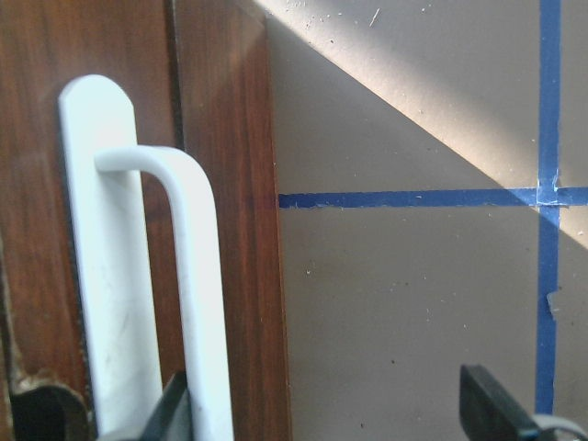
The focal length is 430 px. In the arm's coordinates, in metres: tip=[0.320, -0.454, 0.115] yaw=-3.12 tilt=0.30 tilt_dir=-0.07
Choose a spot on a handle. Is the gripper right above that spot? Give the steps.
Handle: at (105, 156)
Spot straight below the gripper: (371, 298)
Error right in the image ≈ -0.052 m
Error up in the image ≈ 0.080 m
Image right, in the arm's axes = (cos(yaw), sin(yaw)) = (cos(-3.12), sin(-3.12)) = (-1.000, -0.022)
Image up, in the arm's axes = (-sin(yaw), cos(yaw)) = (0.022, -1.000)
Move = error right × image right + error up × image up = -0.052 × (-1.000, -0.022) + 0.080 × (0.022, -1.000) = (0.054, -0.079) m
New position = tip + move = (0.320, -0.454) + (0.054, -0.079) = (0.374, -0.533) m
Distance to move = √(0.054² + (-0.079)²) = 0.096 m
Lined up (within 0.02 m)? 0.096 ≥ 0.02, so no
